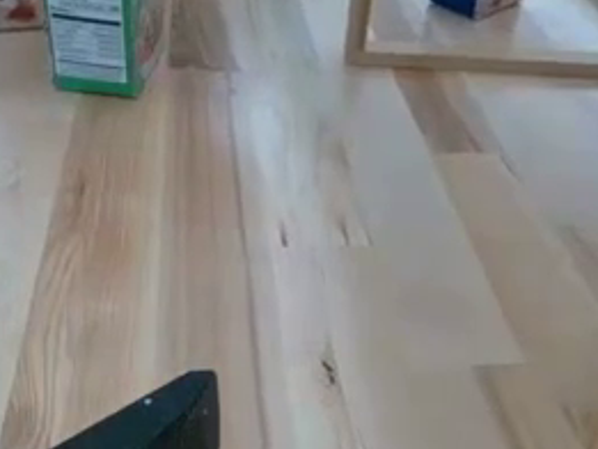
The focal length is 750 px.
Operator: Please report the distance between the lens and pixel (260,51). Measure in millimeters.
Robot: 479 millimeters
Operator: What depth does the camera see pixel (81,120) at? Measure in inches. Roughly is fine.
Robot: 15 inches
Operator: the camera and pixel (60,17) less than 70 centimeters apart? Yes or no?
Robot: yes
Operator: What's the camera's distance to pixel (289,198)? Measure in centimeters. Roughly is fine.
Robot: 35 centimeters
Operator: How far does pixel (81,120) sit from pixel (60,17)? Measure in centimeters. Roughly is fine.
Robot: 5 centimeters
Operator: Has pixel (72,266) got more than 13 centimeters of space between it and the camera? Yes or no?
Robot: yes
